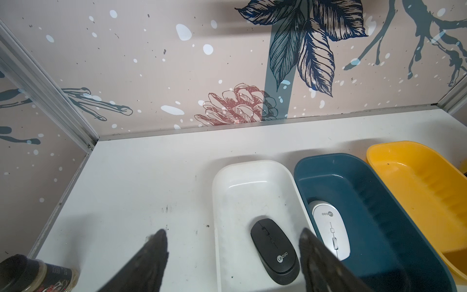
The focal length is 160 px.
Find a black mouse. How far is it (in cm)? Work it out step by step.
Location: (274, 247)
Endpoints: (260, 258), (291, 244)
Size in pixels = √((291 - 260)² + (258 - 244)²) = 34 px
Actual size ≈ 5.9 cm
Distance from the camera = focal length · actual size / size in pixels = 160 · 5.9 / 34 = 27.8 cm
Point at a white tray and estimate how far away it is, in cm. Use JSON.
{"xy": [255, 191], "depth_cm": 37.8}
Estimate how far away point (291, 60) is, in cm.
43.8
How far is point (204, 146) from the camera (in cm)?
46.9
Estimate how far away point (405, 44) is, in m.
0.440
